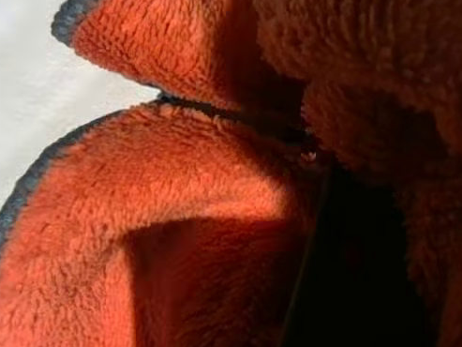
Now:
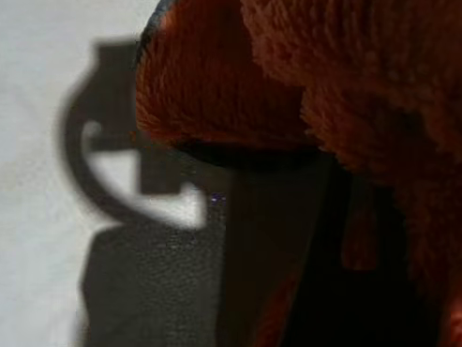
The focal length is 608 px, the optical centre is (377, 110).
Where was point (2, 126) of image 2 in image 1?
out of view
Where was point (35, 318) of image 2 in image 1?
out of view
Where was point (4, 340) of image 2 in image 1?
out of view
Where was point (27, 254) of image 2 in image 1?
out of view
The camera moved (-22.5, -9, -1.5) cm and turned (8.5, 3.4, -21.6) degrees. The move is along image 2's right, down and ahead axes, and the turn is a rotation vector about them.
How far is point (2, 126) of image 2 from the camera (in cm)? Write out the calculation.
Same point in image 1: out of view, so can't triangulate
Depth by eye: about 13.6 cm
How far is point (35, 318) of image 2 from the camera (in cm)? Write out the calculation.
Same point in image 1: out of view, so can't triangulate
Depth by eye: about 13.3 cm
